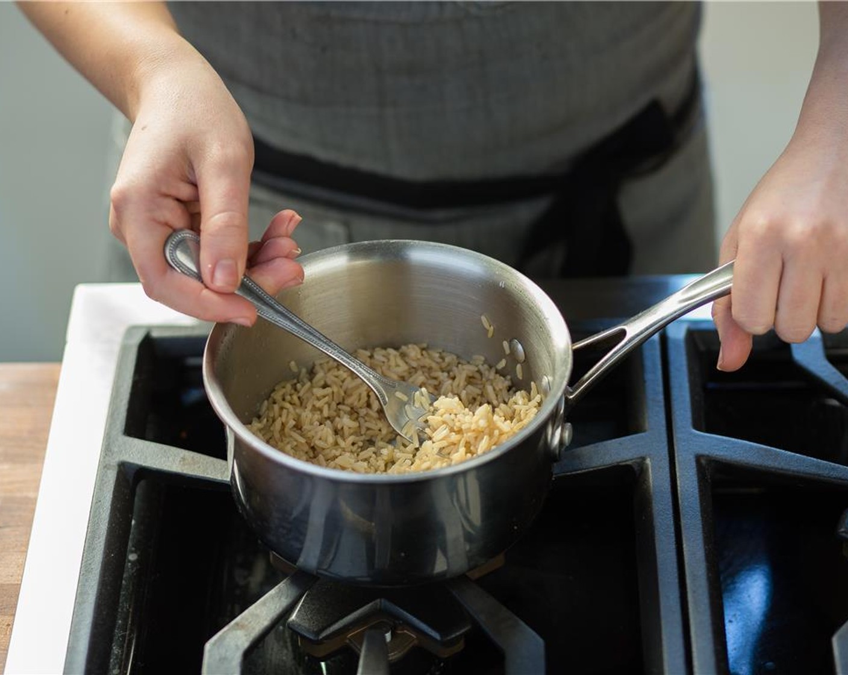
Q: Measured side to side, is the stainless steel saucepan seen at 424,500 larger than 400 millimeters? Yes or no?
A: no
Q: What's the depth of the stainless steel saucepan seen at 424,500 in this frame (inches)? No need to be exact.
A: 25 inches
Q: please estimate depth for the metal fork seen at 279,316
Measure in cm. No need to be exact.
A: 72 centimeters
